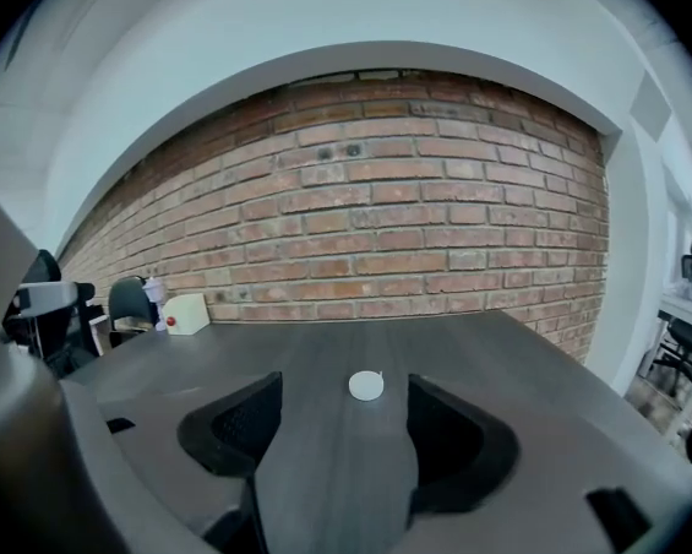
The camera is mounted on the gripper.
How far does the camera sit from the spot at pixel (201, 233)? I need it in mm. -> 496
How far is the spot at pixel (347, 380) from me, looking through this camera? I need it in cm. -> 28.1
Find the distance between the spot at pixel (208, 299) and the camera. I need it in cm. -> 53.3
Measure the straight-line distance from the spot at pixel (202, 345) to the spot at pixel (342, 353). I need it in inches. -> 14.8
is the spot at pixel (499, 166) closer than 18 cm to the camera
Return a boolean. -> false
